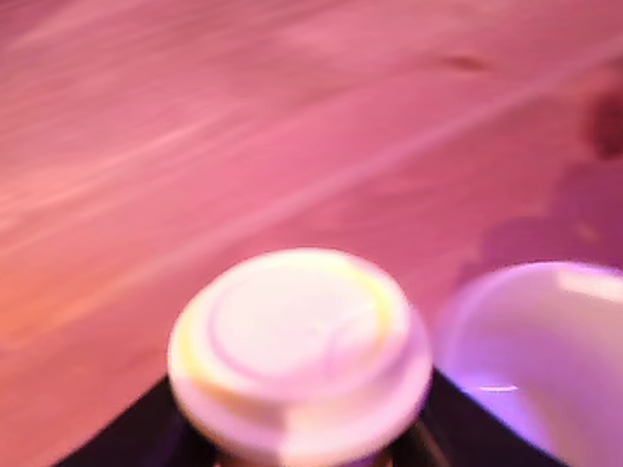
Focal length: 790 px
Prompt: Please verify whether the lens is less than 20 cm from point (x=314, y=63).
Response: No

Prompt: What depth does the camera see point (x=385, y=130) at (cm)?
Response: 36.0 cm

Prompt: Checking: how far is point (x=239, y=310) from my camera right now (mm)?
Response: 103 mm

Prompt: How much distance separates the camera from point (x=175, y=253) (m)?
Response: 0.313 m

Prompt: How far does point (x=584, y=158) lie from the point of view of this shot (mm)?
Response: 365 mm

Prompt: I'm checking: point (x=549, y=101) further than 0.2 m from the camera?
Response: Yes

